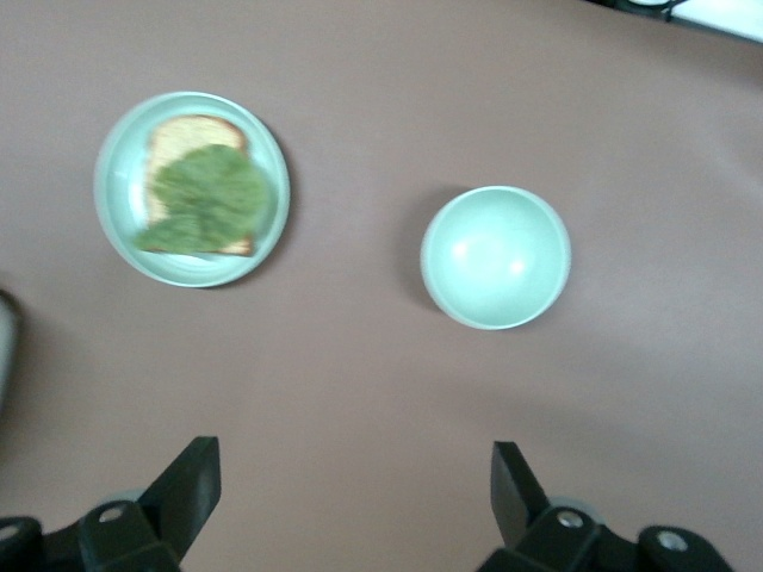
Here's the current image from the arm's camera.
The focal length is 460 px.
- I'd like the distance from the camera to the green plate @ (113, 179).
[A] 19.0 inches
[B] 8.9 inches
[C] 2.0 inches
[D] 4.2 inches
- [A]
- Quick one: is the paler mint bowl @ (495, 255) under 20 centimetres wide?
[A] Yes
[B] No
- [A]
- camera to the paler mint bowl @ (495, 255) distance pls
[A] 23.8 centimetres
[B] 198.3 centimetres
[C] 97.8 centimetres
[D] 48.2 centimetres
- [D]
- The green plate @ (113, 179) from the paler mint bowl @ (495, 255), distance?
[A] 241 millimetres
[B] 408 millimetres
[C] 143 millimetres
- [B]
